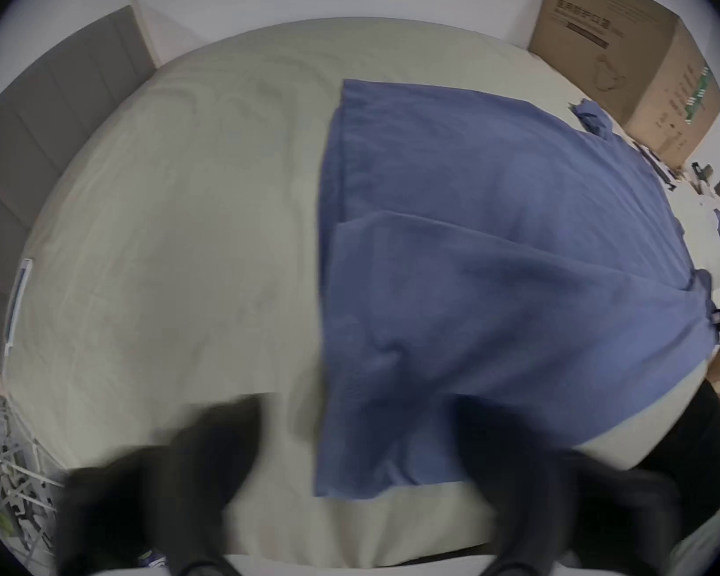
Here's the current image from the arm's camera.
Question: What's the depth to the spot at pixel (165, 340)?
Answer: 131 millimeters

Question: the spot at pixel (556, 196) further from lens than the spot at pixel (281, 403)
Return a boolean.
Answer: true

Question: Order the spot at pixel (205, 404) and the spot at pixel (418, 163) by distance to the camera: which is closest?
Answer: the spot at pixel (205, 404)

Question: Quick one: the spot at pixel (235, 305) nearer the lens than the spot at pixel (245, 163)? Return a boolean.
Answer: true

Question: I need the actual distance from the spot at pixel (281, 403) to the spot at pixel (165, 340), not the on-screen one.
Answer: 91 millimeters

Question: Now find how far the spot at pixel (418, 163) is from the spot at pixel (556, 196).
Answer: 136 millimeters

